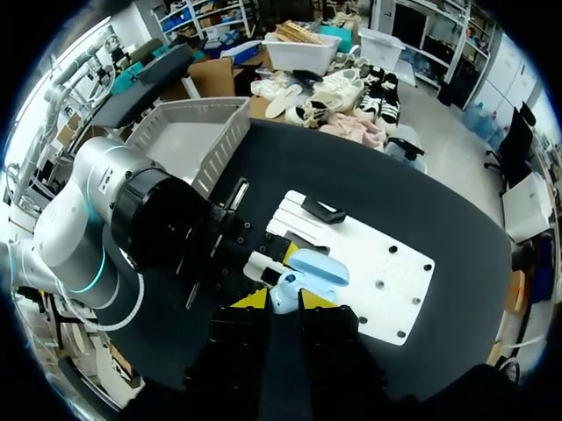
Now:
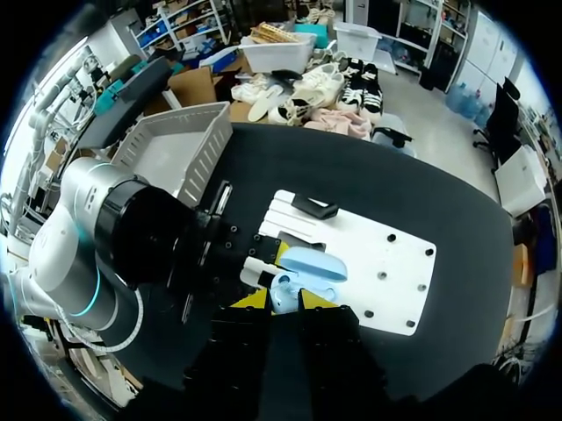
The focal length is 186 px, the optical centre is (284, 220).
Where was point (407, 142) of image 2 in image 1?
[419, 155]
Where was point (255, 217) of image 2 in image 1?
[265, 215]
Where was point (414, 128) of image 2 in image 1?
[427, 142]
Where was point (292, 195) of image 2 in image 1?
[303, 197]
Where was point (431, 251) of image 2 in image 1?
[429, 266]
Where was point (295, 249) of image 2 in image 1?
[303, 251]
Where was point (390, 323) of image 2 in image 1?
[382, 331]
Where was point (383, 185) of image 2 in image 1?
[391, 197]
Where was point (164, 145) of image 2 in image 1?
[180, 132]
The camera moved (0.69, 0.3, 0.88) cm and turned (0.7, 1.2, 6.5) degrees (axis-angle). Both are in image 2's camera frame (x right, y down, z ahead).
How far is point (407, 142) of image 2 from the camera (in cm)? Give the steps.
Match in image 1: (419, 155)
Lens distortion: too large to triangulate
Estimated depth ~ 97.9 cm
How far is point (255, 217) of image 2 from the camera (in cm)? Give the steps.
Match in image 1: (265, 215)
Lens distortion: small
Corrected for the turn = (265, 215) rotated by (-0.7, -1.2, -6.5) degrees = (261, 220)
Shift in x = 261 - 255 = 6 px, too small to triangulate
Estimated depth ~ 30.5 cm
